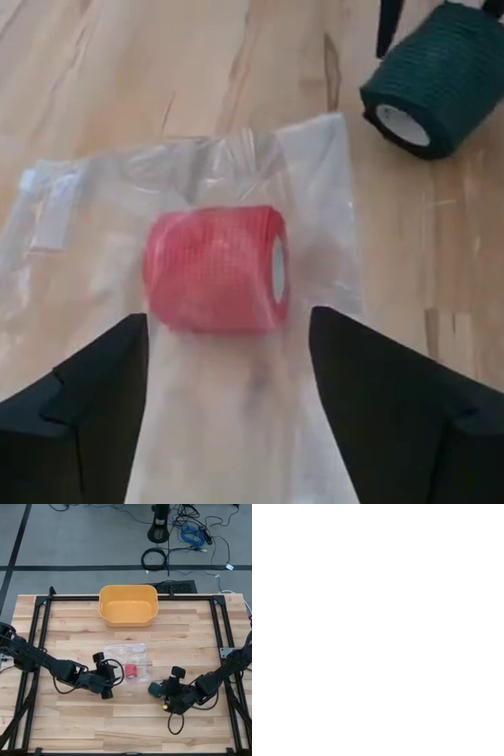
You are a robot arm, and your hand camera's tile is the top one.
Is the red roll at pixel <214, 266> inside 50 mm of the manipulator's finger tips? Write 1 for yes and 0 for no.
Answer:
0
